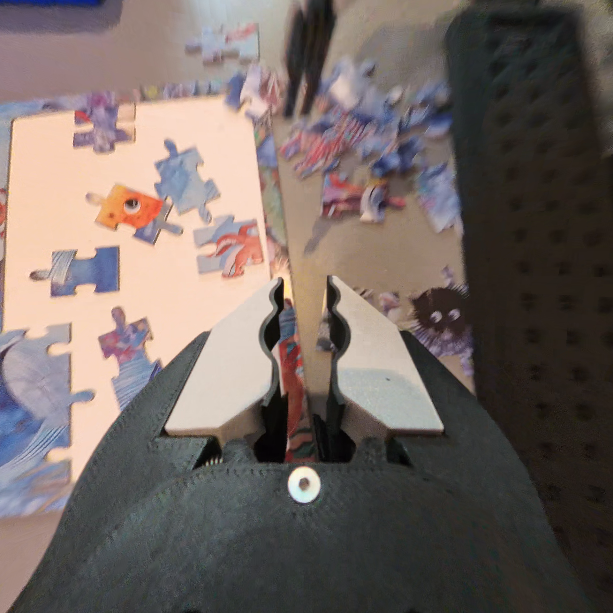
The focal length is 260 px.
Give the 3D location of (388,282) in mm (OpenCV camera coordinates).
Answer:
(58, -17, 182)

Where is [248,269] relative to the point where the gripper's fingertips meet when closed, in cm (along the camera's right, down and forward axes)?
(-4.1, -1.1, 3.2)

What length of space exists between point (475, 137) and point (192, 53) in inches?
9.26

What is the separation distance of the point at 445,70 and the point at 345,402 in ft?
0.918

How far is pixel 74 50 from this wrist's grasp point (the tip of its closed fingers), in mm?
282

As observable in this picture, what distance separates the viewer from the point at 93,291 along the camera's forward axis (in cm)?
18.1

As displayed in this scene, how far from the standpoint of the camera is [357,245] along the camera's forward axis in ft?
0.611

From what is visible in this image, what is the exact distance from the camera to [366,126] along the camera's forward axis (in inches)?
7.95

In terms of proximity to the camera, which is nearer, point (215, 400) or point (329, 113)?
point (215, 400)

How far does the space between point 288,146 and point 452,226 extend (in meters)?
0.138

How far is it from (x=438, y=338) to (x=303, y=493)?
15.4 centimetres

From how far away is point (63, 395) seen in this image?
170 mm

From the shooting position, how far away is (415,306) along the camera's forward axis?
179mm

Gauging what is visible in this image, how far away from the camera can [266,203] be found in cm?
19.1

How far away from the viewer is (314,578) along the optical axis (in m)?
0.039

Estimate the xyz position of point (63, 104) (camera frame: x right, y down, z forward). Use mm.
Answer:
(-193, -161, 205)

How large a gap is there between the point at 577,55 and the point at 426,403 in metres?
0.294

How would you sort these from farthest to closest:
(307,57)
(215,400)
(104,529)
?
1. (307,57)
2. (215,400)
3. (104,529)

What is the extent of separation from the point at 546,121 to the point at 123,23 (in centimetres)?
34.4

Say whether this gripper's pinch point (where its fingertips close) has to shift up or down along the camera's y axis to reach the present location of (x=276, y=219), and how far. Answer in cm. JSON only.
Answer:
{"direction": "up", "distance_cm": 4.8}

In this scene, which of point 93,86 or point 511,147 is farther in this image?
point 93,86

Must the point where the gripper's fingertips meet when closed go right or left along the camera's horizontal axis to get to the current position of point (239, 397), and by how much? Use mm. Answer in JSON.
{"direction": "left", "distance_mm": 18}

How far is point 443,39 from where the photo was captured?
215 millimetres

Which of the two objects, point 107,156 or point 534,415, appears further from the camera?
point 107,156

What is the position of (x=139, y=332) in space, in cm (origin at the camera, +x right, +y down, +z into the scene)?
(-11.4, 1.8, 17.5)

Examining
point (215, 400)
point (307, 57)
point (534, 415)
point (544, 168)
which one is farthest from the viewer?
point (544, 168)

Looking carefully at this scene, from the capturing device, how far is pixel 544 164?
0.174 m
